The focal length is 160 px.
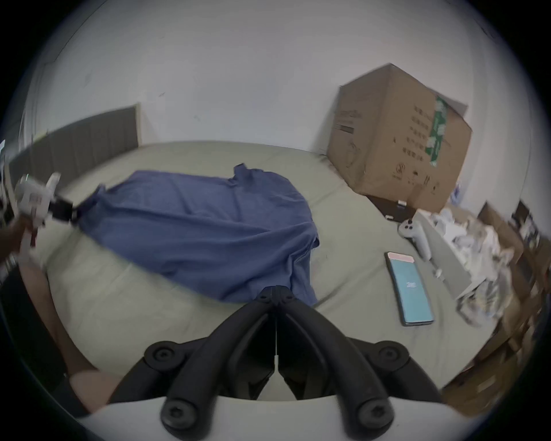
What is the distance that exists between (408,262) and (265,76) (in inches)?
45.75

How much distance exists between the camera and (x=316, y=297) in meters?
0.21

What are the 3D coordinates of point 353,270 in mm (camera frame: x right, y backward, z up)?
(137, -256, -86)

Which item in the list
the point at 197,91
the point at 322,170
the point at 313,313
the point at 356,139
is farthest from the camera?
the point at 197,91

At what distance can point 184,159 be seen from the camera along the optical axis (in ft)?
2.05

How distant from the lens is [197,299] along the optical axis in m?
0.18

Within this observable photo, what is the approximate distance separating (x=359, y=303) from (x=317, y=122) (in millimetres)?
1060

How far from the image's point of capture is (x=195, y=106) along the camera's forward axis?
2.853 ft

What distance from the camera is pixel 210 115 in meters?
0.92

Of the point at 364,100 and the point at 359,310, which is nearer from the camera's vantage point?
the point at 359,310

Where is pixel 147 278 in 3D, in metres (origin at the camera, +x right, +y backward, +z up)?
(-0.194, -0.188, -0.088)

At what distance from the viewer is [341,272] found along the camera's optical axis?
0.25 m

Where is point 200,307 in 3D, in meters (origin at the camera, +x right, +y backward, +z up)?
(-0.097, -0.176, -0.111)

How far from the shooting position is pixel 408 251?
30.7 centimetres

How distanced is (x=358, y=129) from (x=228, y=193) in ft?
1.86

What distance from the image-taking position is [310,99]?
83.4 centimetres

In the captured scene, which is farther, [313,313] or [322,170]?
[322,170]

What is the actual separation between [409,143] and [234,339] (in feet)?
2.21

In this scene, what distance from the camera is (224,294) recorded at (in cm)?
18.9

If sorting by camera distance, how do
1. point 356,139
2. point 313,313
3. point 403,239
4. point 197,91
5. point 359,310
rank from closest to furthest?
point 313,313 → point 359,310 → point 403,239 → point 356,139 → point 197,91

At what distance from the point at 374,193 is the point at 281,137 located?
0.73 meters

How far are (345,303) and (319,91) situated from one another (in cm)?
112.3

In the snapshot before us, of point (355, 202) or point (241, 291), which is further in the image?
point (355, 202)
